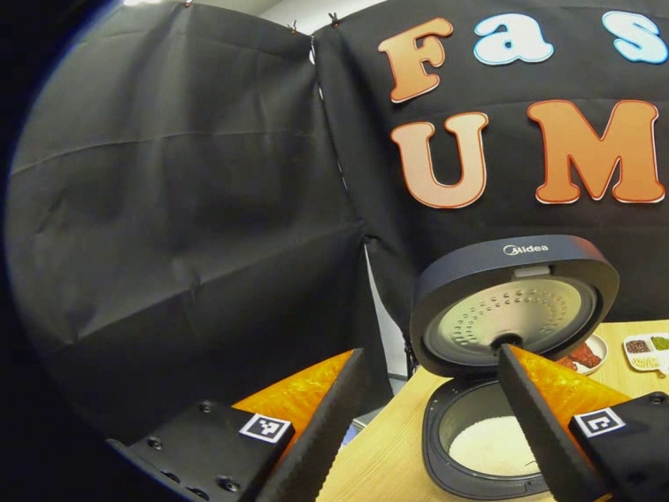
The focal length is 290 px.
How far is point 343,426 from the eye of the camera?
0.105 meters

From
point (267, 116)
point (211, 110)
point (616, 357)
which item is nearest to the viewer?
point (616, 357)

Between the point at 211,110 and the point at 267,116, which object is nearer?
the point at 211,110

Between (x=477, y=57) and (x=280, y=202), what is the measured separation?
2.487 ft

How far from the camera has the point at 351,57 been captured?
0.896 m

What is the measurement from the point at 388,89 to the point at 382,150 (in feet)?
0.836

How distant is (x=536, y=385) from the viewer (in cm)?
8.3

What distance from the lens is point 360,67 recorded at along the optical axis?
879mm

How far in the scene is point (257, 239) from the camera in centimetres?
74.2

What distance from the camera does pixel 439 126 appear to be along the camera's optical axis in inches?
28.54

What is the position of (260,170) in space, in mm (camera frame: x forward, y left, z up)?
(768, 225, 250)

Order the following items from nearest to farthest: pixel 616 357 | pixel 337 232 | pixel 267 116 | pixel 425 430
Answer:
pixel 425 430 < pixel 616 357 < pixel 267 116 < pixel 337 232

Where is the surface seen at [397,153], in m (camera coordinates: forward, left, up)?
(0.886, -0.200, 0.374)

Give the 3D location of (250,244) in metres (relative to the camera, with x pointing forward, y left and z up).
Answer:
(0.725, 0.223, 0.015)

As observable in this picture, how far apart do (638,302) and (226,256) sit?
1.063 metres

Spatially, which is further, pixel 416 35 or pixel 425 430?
pixel 416 35

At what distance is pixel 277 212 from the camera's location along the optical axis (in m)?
0.808

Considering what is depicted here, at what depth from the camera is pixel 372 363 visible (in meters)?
1.156

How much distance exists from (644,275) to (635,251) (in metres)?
0.081

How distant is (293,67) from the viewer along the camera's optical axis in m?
0.879

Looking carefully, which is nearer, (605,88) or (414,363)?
(605,88)

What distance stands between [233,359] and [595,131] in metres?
1.102

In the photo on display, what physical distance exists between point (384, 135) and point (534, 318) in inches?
33.43
